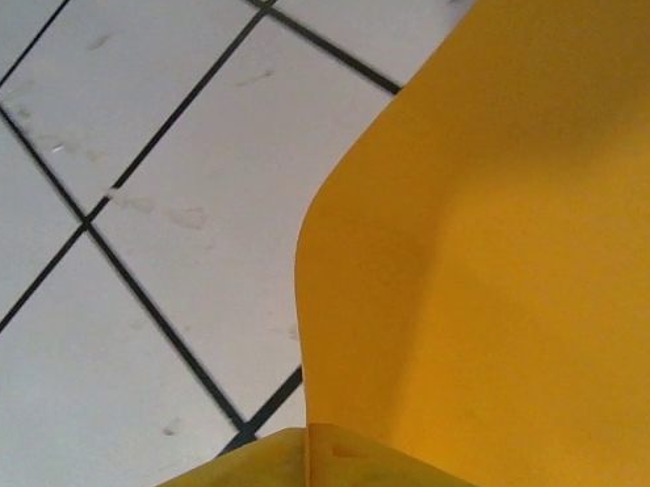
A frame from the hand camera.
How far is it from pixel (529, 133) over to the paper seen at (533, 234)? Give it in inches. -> 1.0
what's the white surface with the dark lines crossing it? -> a tiled floor
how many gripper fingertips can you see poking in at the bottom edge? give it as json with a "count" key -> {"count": 2}
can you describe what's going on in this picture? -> a big, smooth orange sheet with a curved edge fills the right side, with yellowish gripper tips meeting at its edge at the bottom. behind it is a white tiled floor with dark grout lines and a few smudges or marks.
